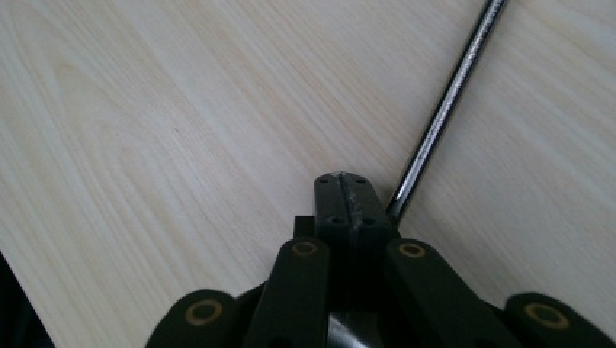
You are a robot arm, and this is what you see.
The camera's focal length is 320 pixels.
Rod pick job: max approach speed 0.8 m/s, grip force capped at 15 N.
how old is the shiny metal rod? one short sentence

I can't tell the rod's age from the photo.

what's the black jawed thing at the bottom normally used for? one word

Gripping

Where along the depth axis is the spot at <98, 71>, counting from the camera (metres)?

It's about 0.14 m away.

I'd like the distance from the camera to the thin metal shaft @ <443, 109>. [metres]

The thin metal shaft @ <443, 109> sits about 0.11 m away.

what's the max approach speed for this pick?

0.8 m/s

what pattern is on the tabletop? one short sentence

It has a pale wood-grain pattern.

